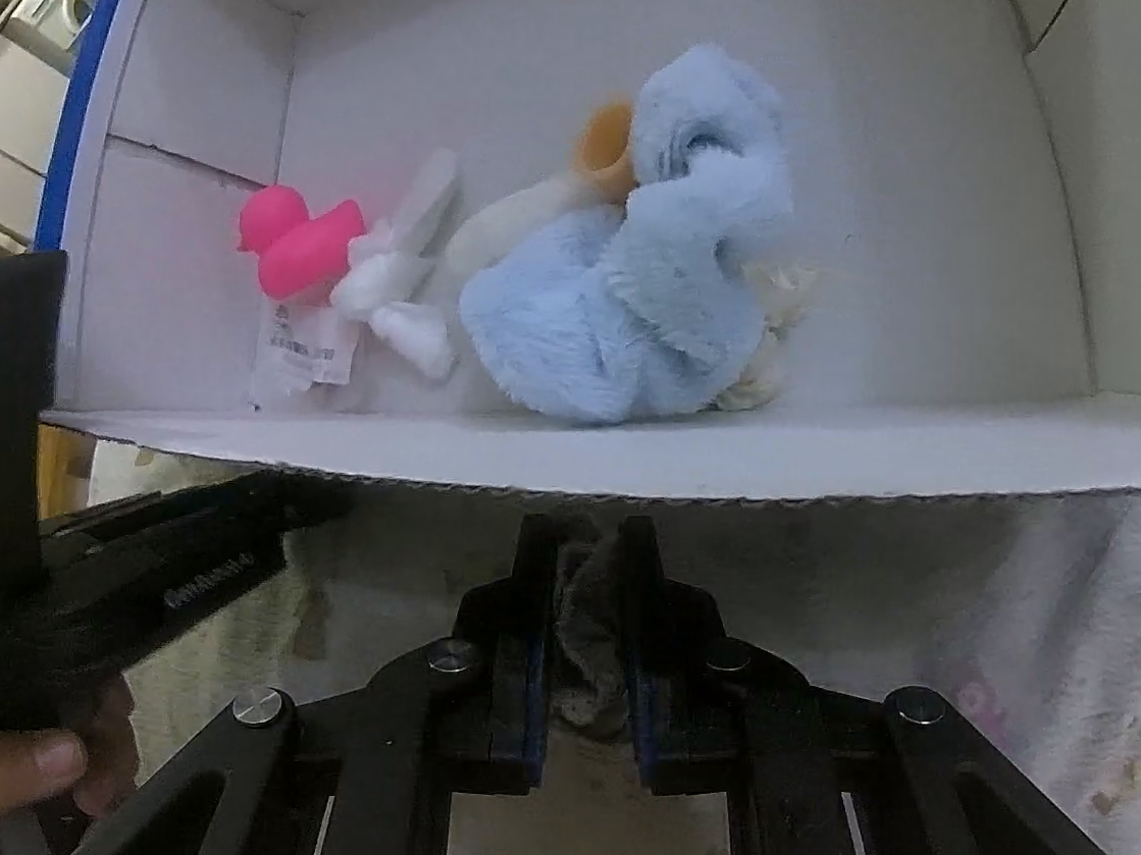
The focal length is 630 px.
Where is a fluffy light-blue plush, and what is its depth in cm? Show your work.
Position in the image: (606, 317)
Opposite edges: (532, 409), (781, 129)
Apparent size = √((781 - 532)² + (409 - 129)²) = 375 px
Physical size ≈ 7.5 cm
Distance from the camera = focal length × physical size / apparent size = 630 × 7.5 / 375 = 12.6 cm
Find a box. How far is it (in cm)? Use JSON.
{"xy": [1088, 229], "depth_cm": 12.9}
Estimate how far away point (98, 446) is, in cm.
30.8
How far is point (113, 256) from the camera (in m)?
0.192
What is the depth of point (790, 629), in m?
0.148
